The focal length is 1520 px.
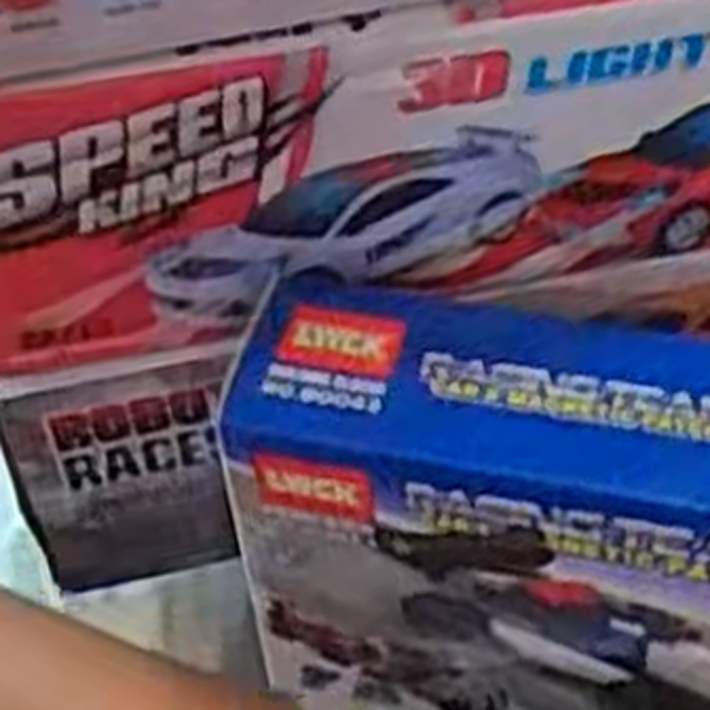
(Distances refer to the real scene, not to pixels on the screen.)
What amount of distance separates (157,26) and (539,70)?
7.2 cm

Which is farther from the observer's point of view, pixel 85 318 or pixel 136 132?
pixel 85 318

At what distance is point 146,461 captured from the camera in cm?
34.4

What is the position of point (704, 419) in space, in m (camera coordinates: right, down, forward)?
(0.064, 0.012, 0.277)

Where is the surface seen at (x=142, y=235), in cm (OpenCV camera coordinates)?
(-4.1, -2.3, 29.8)

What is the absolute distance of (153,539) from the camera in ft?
1.194

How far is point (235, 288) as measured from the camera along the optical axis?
0.313 m

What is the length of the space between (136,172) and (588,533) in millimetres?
107

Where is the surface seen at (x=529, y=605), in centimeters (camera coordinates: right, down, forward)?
(3.4, 4.9, 30.2)

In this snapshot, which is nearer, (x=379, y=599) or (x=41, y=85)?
(x=41, y=85)

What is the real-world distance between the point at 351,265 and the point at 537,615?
0.080m

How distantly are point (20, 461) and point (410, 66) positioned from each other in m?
0.123

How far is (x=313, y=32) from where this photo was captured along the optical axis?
0.904 feet

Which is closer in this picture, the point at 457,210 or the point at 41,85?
the point at 41,85

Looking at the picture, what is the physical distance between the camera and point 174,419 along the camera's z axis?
33.5 centimetres

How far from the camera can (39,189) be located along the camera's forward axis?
0.286 metres

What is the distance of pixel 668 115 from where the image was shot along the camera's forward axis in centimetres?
29.9

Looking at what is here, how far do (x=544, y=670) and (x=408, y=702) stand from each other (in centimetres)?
3.6

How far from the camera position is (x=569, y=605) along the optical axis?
0.298 metres

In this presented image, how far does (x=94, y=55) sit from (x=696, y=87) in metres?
0.116

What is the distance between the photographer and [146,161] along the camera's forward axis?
285 mm
